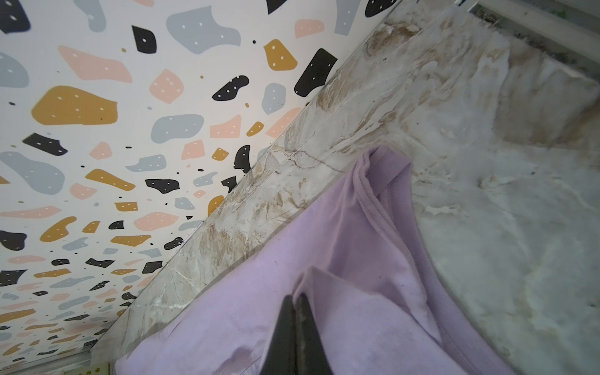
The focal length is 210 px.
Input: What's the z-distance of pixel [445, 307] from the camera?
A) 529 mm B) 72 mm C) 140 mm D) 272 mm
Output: C
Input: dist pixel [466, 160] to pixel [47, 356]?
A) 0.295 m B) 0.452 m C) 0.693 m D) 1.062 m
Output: D
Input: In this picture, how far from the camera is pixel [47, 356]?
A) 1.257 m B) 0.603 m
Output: B
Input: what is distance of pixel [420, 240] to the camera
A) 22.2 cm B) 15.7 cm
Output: B
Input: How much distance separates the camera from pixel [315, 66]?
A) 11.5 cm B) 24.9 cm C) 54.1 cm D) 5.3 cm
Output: B
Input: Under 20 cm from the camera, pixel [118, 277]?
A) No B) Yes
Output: A
